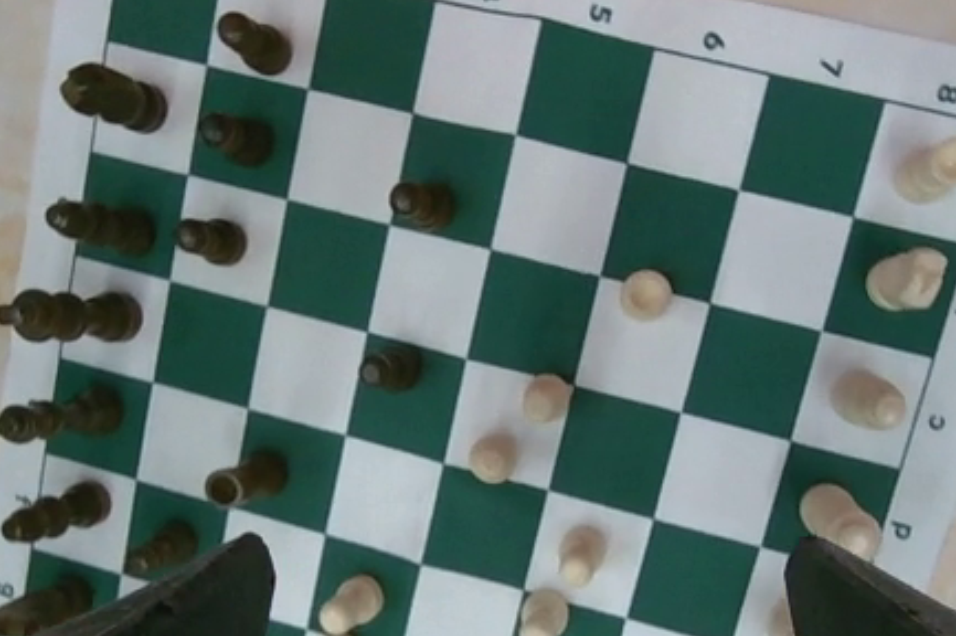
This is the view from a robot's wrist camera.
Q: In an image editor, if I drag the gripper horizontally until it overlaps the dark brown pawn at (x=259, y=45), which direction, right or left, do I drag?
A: left
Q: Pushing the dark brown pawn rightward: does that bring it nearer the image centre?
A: yes
